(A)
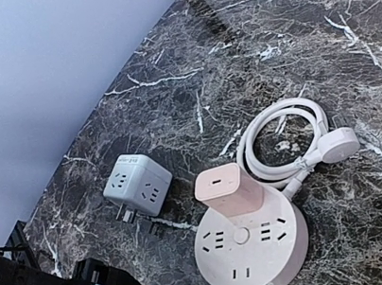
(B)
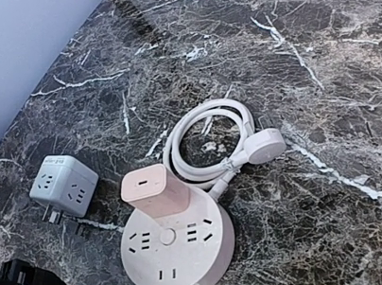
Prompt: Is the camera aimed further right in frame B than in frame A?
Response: yes

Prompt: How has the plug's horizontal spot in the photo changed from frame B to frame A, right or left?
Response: right

